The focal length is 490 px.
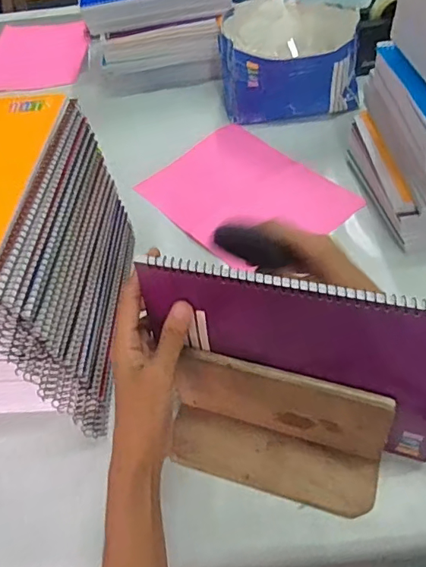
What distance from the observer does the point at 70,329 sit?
459mm

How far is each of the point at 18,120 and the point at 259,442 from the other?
39.6 cm

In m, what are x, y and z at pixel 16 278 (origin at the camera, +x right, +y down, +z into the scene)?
(-0.150, -0.005, 0.376)

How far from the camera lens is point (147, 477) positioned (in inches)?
14.43

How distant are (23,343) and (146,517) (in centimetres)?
16.0

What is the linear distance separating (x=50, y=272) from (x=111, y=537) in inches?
8.39

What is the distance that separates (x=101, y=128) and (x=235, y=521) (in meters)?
0.694

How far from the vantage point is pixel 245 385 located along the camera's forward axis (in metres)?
0.431

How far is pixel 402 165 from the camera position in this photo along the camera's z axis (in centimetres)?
59.5

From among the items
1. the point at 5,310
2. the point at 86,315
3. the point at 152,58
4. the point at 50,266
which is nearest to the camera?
the point at 5,310

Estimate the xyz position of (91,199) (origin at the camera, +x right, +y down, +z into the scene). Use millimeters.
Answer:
(-130, -91, 519)

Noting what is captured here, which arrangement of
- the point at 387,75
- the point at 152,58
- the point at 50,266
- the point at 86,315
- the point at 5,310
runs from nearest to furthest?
the point at 5,310 < the point at 50,266 < the point at 86,315 < the point at 387,75 < the point at 152,58

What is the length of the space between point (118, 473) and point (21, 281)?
16.1 centimetres

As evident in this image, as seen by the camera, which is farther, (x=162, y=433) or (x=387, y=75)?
(x=387, y=75)

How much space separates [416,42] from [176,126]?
0.480 meters

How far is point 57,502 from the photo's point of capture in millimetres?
505

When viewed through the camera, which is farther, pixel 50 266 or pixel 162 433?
pixel 50 266

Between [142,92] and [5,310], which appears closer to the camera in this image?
[5,310]

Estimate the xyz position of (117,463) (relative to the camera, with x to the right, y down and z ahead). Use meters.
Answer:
(-0.069, 0.129, 0.363)

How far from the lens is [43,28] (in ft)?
3.295

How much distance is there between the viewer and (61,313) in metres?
0.444

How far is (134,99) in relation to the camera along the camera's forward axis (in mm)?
864

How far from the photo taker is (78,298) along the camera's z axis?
479 mm
